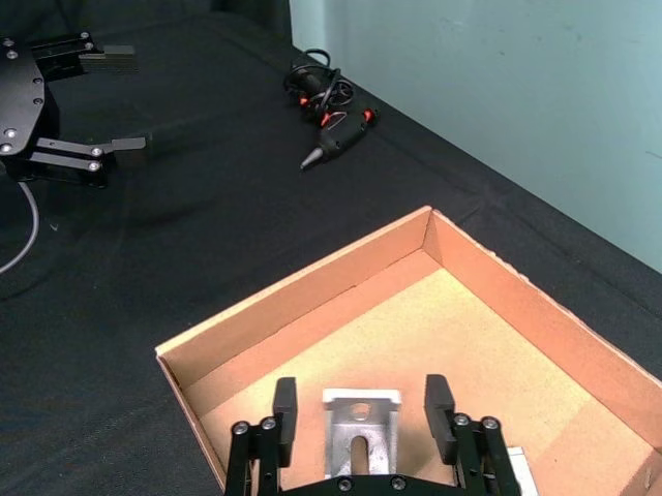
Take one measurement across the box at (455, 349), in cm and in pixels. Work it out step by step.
Actual size ≈ 24.3 cm
Endpoints: (166, 342), (624, 354)
Size in the image = √((624 - 166)² + (354 - 342)²) = 458 px
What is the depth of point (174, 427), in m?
0.220
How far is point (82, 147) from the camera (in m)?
0.230
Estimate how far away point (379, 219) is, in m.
0.340
